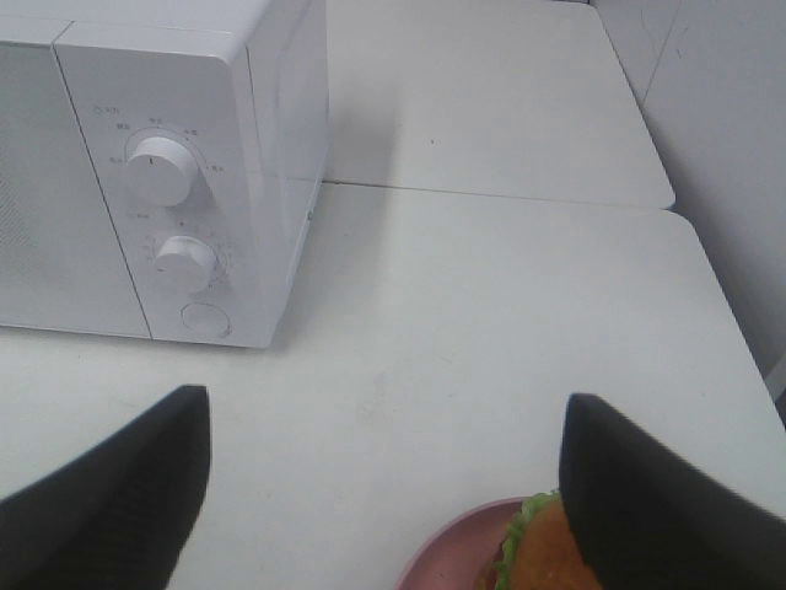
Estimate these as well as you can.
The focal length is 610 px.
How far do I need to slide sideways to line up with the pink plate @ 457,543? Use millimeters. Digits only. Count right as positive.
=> 42
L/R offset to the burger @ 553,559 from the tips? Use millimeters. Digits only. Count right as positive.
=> 78
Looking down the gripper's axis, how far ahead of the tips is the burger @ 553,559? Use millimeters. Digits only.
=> 123
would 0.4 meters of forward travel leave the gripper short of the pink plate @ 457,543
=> no
